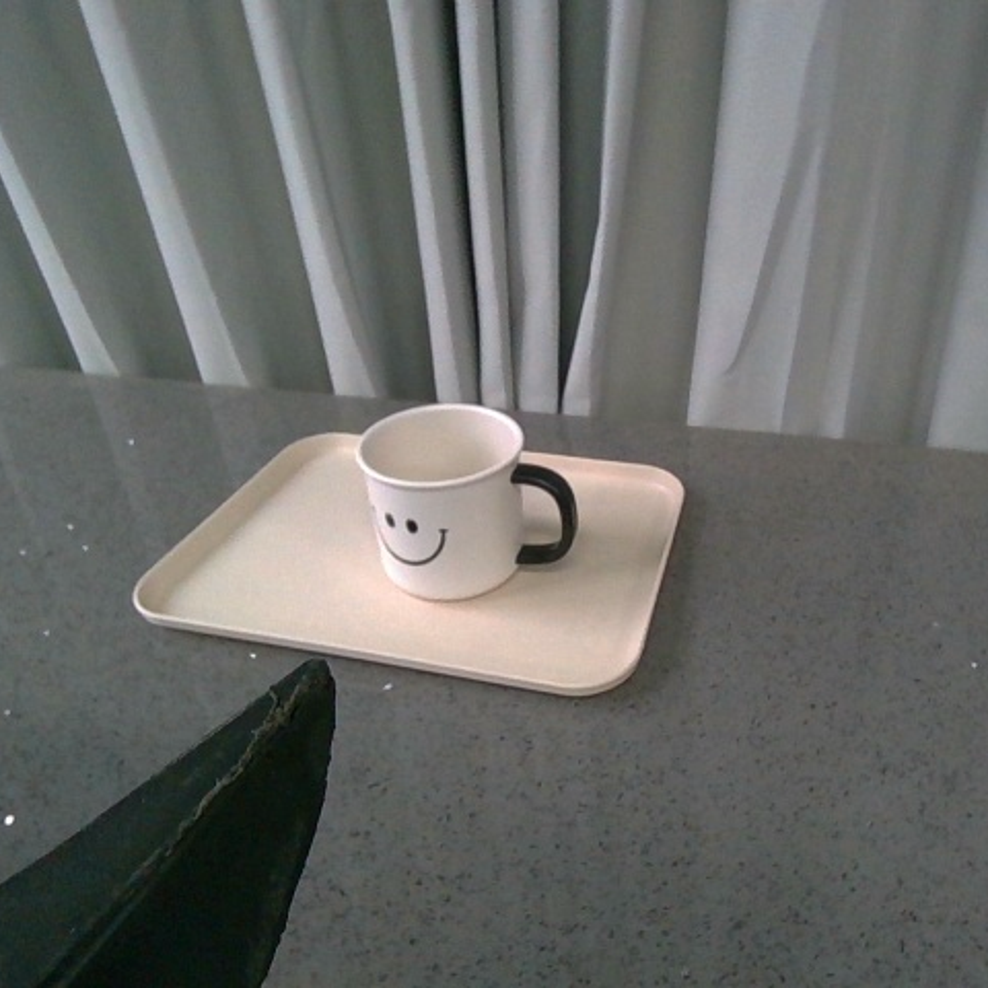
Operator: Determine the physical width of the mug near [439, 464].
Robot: I'd estimate 4.2 inches.
